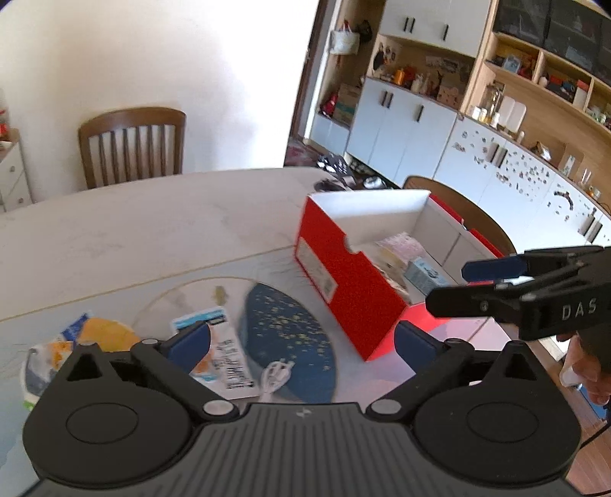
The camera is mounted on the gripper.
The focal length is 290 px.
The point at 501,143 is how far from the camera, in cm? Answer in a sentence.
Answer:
The point at 501,143 has a depth from the camera of 145.1 cm.
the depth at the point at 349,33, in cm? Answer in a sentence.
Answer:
The point at 349,33 sits 229.6 cm from the camera.
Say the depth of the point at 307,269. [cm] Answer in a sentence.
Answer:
The camera is separated from the point at 307,269 by 40.6 cm.
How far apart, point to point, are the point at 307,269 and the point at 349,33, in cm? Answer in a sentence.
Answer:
Measured in 3D, the distance from the point at 307,269 to the point at 349,33 is 303.8 cm.
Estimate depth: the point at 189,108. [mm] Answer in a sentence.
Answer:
The point at 189,108 appears at a camera distance of 1023 mm.
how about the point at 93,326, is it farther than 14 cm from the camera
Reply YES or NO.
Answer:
YES
